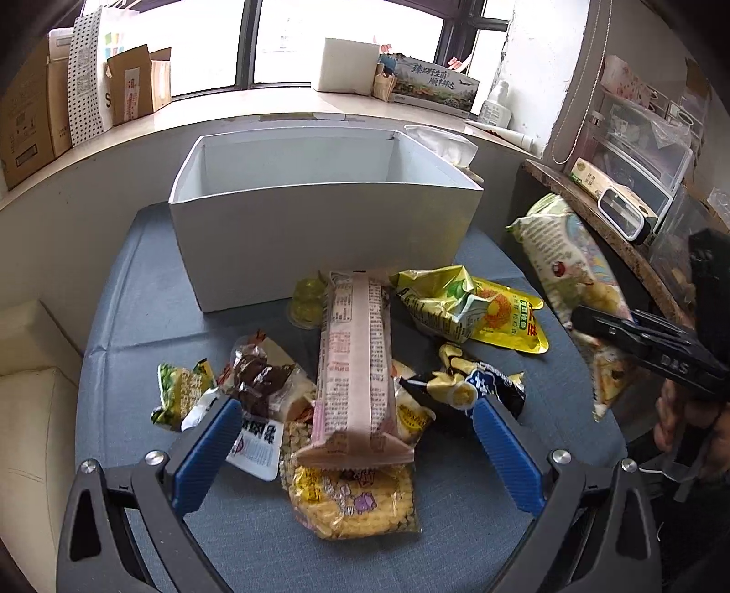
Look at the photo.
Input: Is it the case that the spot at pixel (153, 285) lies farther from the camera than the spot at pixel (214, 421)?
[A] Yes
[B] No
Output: A
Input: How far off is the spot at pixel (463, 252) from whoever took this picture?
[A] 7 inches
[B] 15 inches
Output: B
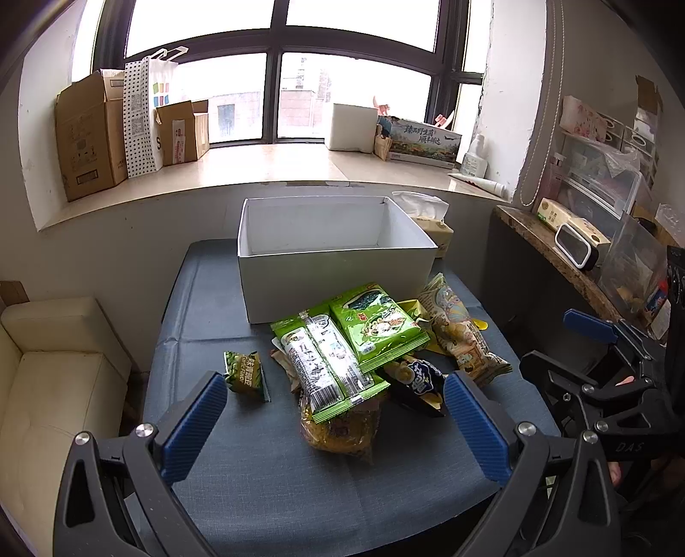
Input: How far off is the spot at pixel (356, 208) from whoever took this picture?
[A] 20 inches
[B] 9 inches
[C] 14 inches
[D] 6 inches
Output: A
